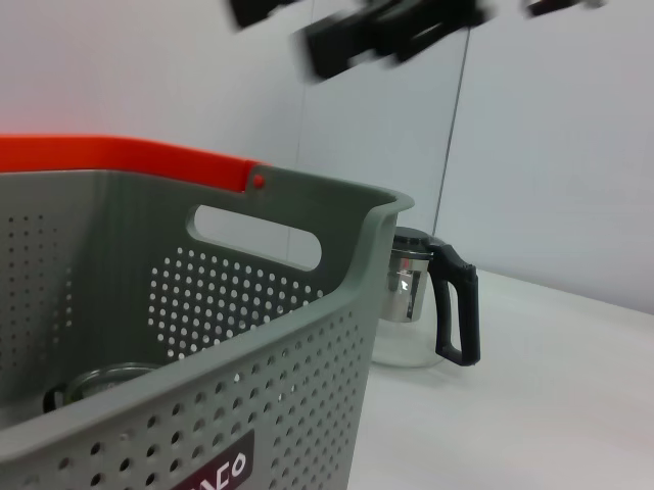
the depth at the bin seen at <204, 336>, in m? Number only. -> 0.459
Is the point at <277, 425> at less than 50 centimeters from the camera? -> Yes
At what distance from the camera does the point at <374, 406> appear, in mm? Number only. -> 517
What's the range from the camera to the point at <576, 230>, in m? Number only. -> 0.907
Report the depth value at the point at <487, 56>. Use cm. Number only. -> 91.8
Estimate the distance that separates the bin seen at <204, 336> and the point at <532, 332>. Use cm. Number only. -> 43.3
